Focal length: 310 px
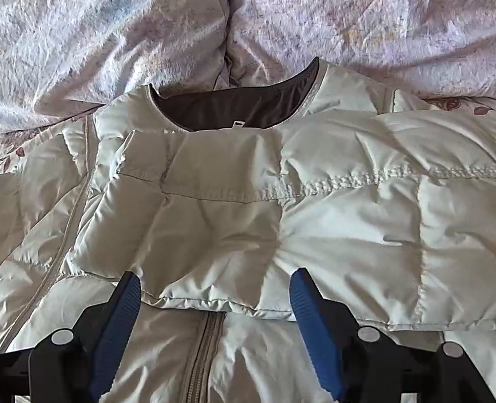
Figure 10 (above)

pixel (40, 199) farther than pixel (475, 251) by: 13.5 cm
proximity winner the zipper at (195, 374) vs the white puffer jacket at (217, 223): the zipper
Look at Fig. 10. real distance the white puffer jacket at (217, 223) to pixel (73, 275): 12.5 cm
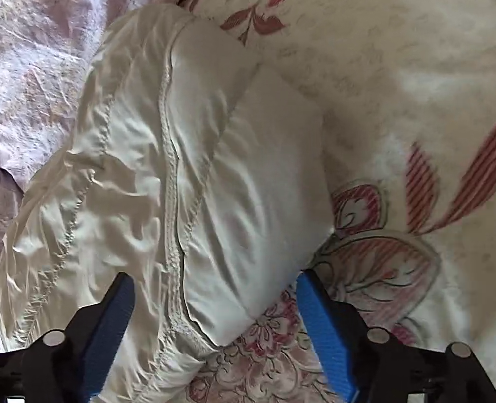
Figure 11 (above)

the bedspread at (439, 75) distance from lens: 9.4 cm
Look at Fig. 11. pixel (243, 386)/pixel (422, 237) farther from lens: pixel (243, 386)
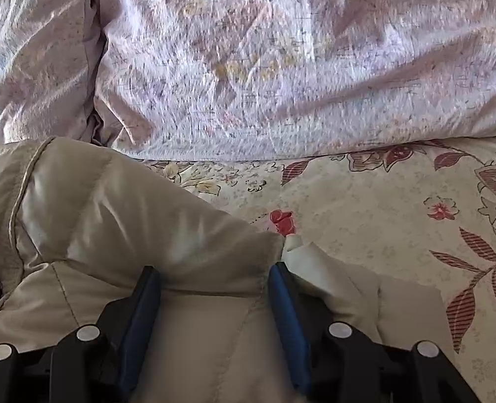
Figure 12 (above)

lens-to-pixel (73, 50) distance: 25.8 cm
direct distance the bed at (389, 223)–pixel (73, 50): 33.6 cm
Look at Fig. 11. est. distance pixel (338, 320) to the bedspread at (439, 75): 9.6 cm
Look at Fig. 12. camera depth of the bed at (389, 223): 18.5 cm
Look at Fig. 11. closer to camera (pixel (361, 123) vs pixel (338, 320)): pixel (338, 320)
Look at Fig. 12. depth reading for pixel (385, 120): 22.4 cm
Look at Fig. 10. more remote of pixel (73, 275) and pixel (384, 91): pixel (384, 91)
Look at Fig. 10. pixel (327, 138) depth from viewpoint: 22.4 cm
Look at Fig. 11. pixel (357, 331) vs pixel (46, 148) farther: pixel (46, 148)
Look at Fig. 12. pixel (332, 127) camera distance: 23.4 cm
